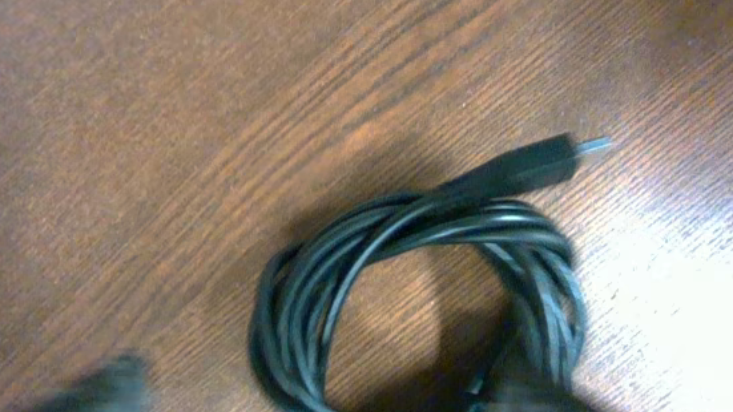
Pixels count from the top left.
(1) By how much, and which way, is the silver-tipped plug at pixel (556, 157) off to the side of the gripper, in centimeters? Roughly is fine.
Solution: right 7 centimeters
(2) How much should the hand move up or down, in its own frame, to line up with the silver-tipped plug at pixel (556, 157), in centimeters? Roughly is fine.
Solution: up 3 centimeters
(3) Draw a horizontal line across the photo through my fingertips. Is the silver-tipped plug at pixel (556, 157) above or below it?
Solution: above
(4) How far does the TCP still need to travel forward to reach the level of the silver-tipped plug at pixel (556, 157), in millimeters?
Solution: roughly 66 millimeters
